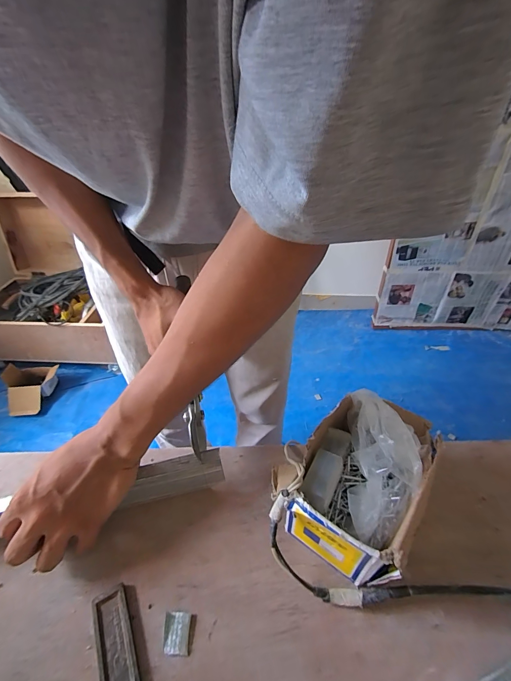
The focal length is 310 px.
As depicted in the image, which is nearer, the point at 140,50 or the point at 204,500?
the point at 140,50

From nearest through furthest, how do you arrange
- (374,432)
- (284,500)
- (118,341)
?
(284,500), (374,432), (118,341)

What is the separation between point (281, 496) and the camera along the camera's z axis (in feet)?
0.877

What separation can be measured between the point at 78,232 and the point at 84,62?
0.224 meters

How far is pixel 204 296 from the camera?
0.217m

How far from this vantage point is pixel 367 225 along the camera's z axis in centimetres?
17.4

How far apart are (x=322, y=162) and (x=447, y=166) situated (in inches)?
2.66

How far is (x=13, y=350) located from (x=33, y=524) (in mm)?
1462

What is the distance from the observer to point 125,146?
0.708 ft

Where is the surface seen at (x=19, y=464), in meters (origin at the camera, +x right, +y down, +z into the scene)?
(-0.288, 0.152, 0.383)

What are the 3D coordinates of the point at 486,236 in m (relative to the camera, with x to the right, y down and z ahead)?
(0.970, -0.438, 1.300)

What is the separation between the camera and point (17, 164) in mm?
321

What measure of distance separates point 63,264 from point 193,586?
173.6 centimetres

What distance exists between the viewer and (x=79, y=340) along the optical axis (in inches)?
52.92

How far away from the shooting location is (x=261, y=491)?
346 millimetres

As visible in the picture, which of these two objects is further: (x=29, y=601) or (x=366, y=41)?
(x=29, y=601)

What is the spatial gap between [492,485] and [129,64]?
0.475m

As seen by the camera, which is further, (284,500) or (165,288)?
(165,288)

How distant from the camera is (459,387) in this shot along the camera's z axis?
1.302 metres

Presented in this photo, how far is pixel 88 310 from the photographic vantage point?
139.0cm

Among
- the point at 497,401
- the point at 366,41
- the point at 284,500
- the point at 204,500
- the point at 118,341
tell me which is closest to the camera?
the point at 366,41

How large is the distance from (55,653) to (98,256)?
37.0cm

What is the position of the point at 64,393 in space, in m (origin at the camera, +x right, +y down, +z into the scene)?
(-0.864, 0.239, 1.417)
